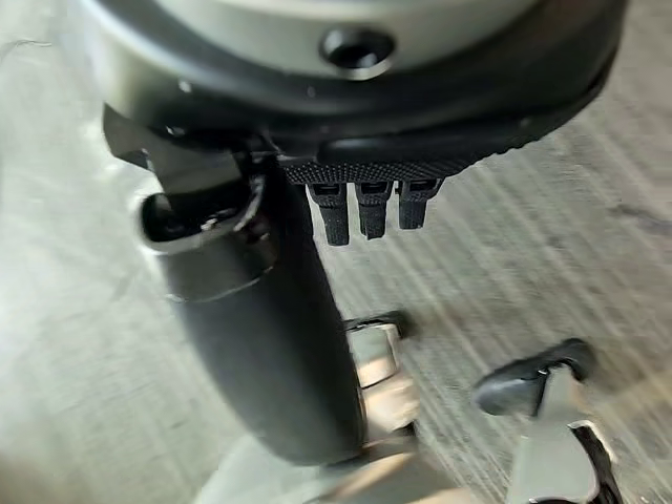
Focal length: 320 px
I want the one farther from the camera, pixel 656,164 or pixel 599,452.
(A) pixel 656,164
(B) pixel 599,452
A

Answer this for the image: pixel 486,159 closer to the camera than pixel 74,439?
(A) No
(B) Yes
B

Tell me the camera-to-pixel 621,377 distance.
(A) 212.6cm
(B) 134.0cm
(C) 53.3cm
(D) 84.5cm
C

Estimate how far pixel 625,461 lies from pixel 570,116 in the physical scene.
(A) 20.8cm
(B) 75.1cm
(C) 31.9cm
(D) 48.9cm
B

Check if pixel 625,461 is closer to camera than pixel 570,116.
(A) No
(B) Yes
A

